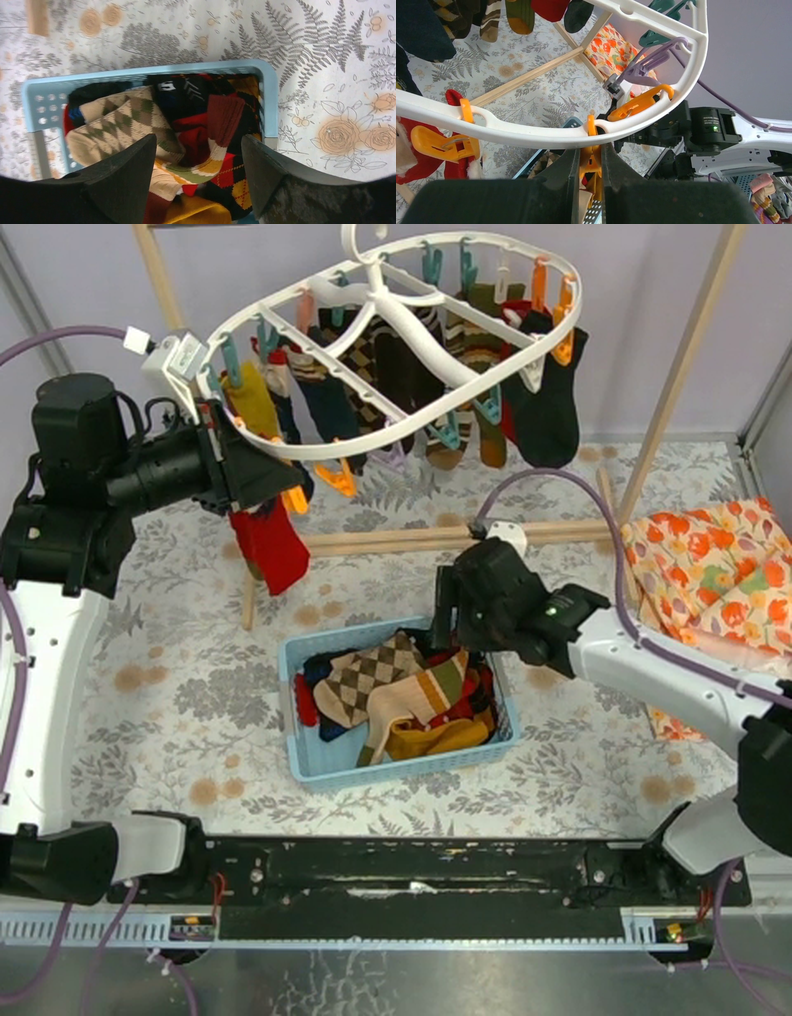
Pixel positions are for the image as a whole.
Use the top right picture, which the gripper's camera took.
What's nearer the camera in this picture, pixel [769, 131] or pixel [595, 49]?
Answer: pixel [769, 131]
how far away is pixel [773, 19] from the camera in this shot
(in mm) Roughly is fine.
Answer: roughly 581 mm
Is pixel [644, 211] less than 70 mm out from the lens?
Answer: yep
How far apart are pixel [769, 131] and pixel [720, 41] in real space, point to point? (in mm) Roughly is fine.
Answer: roughly 463 mm
How far off is pixel [766, 203] from whoever took this picture? (in mm) Roughly is fine.
Answer: roughly 801 mm
